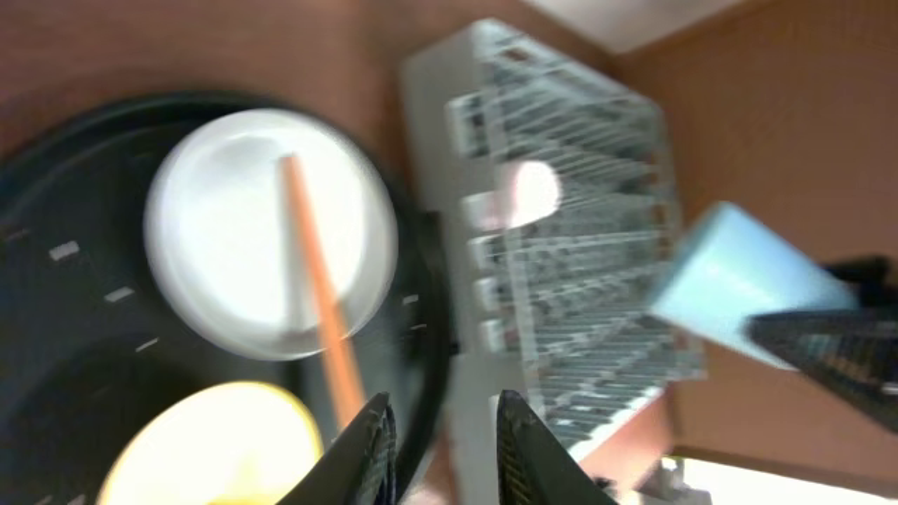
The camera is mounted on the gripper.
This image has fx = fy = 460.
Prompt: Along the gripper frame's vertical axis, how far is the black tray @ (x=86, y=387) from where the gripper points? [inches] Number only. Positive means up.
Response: -4.4

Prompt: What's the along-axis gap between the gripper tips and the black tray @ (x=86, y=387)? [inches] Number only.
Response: 5.0

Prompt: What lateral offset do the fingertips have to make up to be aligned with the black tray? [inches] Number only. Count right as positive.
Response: -8.2

